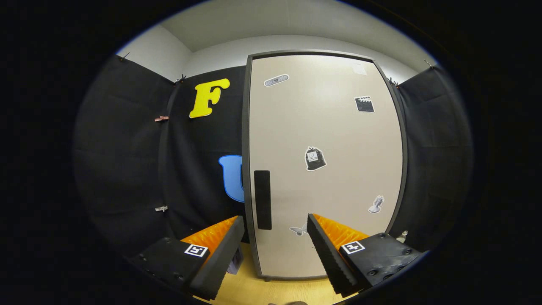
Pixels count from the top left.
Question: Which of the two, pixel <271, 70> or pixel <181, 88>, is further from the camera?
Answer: Pixel <181, 88>

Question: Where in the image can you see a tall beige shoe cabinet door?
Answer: <344, 169>

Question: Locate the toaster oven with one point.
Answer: Toaster oven not visible

